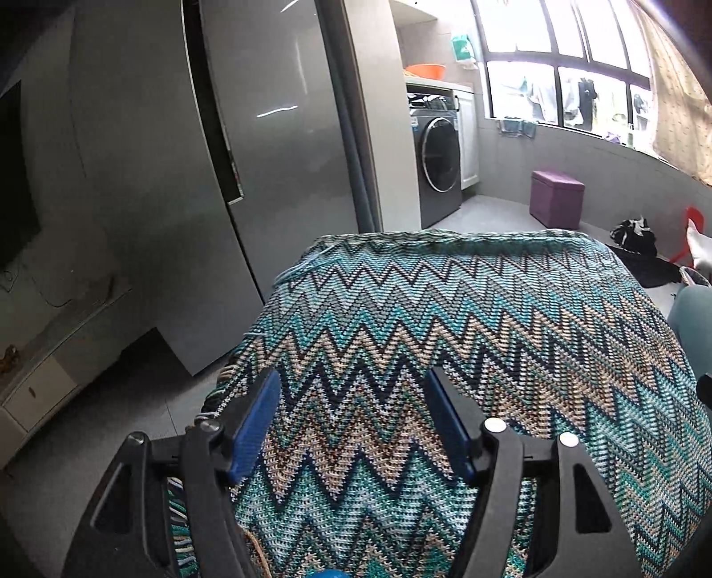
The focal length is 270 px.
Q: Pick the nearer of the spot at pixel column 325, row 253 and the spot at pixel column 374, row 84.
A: the spot at pixel column 325, row 253
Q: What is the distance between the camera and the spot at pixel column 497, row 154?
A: 1754 mm
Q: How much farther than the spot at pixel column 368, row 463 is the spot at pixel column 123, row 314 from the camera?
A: 673 mm
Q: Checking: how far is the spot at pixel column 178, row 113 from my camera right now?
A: 525 mm
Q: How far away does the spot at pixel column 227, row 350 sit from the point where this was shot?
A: 952 mm
